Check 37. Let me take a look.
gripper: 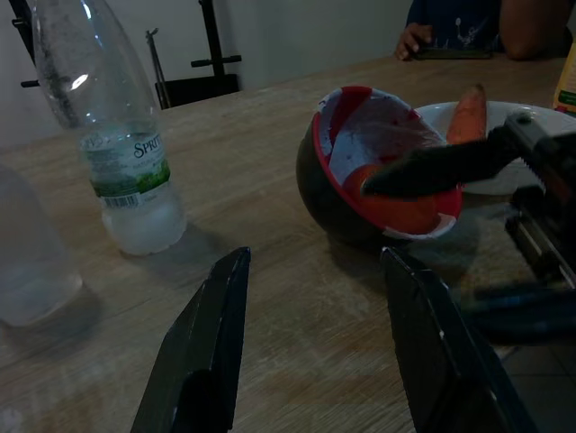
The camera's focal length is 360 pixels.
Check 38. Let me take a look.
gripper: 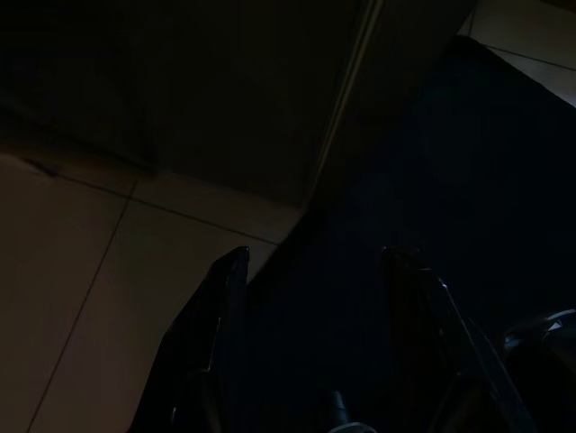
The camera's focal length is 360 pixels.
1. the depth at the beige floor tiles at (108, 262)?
676 millimeters
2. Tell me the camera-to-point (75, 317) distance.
654 millimeters
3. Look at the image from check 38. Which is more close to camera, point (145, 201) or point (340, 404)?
point (340, 404)
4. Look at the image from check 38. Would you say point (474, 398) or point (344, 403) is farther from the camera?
point (344, 403)
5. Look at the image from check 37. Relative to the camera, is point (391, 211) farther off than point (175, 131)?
nope
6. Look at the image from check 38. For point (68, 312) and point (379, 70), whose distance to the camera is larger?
point (68, 312)
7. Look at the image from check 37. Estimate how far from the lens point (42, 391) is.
196 millimeters
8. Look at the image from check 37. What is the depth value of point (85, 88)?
222 millimeters
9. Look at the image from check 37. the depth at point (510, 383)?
62 millimeters
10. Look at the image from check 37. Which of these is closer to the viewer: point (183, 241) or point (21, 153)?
point (183, 241)
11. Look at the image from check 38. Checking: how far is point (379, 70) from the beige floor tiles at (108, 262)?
616 millimeters
